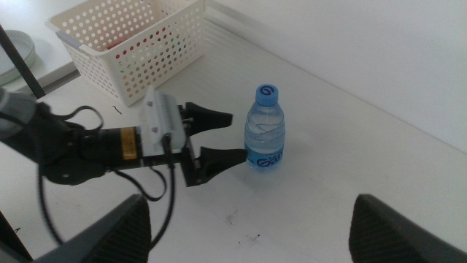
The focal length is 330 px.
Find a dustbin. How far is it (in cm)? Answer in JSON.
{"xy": [131, 44], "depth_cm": 58.2}
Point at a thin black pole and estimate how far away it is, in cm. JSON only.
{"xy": [17, 59], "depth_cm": 62.3}
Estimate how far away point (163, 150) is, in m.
0.39
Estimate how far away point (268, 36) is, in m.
0.75
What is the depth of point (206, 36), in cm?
82.7
